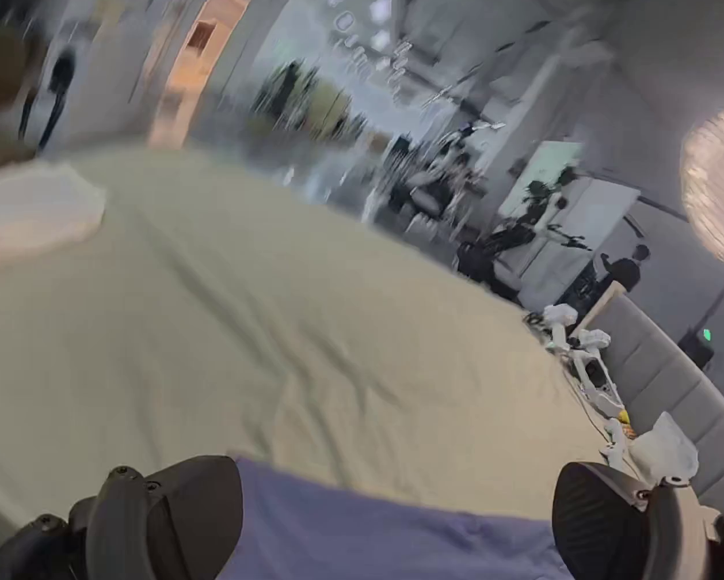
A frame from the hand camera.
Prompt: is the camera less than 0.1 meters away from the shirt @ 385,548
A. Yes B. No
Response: B

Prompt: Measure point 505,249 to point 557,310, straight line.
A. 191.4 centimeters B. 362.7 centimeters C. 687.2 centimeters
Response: A

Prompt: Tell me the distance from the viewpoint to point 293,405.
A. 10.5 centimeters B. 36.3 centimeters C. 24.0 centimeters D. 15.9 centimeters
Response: B

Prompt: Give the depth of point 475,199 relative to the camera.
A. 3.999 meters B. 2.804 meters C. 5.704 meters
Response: A

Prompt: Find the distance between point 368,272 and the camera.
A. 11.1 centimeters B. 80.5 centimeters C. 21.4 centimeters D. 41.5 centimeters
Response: B

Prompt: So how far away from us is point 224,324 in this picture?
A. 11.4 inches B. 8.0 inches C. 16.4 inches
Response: C

